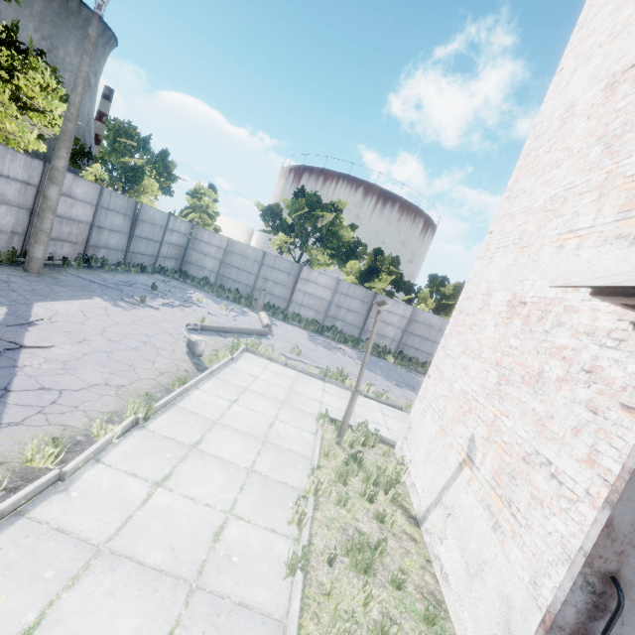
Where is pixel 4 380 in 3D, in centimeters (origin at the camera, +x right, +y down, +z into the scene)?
(-505, 102, 512)

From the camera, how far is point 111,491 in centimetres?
388

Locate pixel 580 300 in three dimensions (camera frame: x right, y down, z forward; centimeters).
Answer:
(310, -20, 373)

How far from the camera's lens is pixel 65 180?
12.7m

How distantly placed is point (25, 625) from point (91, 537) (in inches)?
32.4

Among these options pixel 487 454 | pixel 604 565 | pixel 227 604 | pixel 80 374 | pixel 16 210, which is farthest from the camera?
pixel 16 210

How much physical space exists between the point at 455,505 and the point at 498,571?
1163 millimetres

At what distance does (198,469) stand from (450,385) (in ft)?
15.4

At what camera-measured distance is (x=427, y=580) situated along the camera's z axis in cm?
430

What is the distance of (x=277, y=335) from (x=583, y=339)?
41.9ft

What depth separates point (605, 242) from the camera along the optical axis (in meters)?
3.69

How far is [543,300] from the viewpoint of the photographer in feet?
14.4

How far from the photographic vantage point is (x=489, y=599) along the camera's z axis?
3.42m

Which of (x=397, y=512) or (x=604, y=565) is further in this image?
(x=397, y=512)

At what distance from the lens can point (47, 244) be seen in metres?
10.9

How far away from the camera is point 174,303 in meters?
14.0

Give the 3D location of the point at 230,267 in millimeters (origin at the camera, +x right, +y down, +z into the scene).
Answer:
(-6490, -3746, 23734)

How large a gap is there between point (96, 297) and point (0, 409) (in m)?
7.48

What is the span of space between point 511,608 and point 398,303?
20633 millimetres

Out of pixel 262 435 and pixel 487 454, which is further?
pixel 262 435

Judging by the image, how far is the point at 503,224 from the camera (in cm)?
653

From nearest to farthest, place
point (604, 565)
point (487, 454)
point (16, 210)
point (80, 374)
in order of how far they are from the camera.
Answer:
point (604, 565) < point (487, 454) < point (80, 374) < point (16, 210)

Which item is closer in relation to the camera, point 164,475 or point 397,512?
point 164,475
